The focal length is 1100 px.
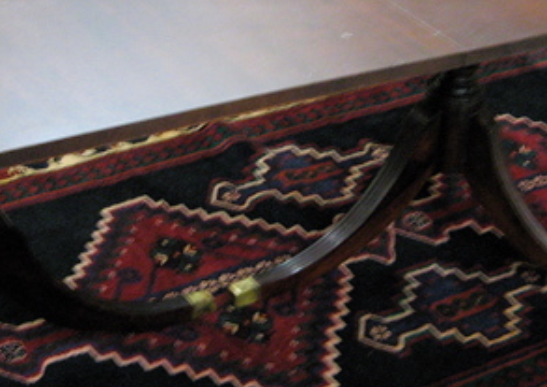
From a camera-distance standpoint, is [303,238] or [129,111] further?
[303,238]

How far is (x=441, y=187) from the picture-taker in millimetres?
2346

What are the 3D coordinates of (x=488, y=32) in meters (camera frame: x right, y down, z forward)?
(0.27, -0.20, 1.38)

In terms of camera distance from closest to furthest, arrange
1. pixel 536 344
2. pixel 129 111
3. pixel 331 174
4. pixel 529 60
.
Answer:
pixel 129 111 < pixel 536 344 < pixel 331 174 < pixel 529 60

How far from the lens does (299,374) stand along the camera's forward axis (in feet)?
6.10

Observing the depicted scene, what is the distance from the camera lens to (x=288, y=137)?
247cm

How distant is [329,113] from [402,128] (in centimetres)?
61

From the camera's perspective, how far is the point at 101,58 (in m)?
1.27

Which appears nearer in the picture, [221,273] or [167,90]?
[167,90]

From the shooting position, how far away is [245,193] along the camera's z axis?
7.46 ft

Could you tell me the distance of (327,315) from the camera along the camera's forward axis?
1.99 metres

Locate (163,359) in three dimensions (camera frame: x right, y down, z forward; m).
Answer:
(-0.19, 0.28, 1.87)

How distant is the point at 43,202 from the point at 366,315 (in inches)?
27.3

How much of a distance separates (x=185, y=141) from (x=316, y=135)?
0.30 m

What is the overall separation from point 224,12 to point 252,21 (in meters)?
0.04

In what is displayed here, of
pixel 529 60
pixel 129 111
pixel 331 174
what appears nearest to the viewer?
pixel 129 111

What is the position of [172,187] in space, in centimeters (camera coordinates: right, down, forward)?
(-21, -1, 227)

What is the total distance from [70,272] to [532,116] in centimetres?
118

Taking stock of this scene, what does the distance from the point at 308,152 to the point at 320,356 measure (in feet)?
2.09

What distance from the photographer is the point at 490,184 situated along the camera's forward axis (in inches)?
78.6

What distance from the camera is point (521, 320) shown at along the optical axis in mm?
2020

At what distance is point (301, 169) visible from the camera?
2.36 m
